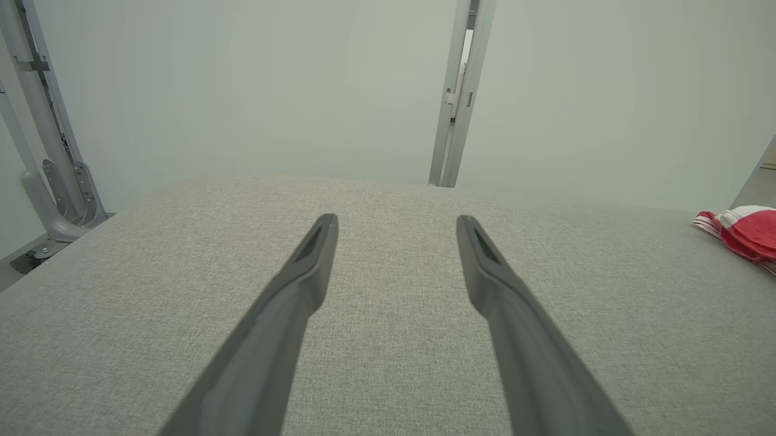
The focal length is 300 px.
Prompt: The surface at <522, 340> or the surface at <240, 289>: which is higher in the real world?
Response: the surface at <522, 340>

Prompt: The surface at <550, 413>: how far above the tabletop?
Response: around 6.3 inches

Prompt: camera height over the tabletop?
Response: around 8.5 inches

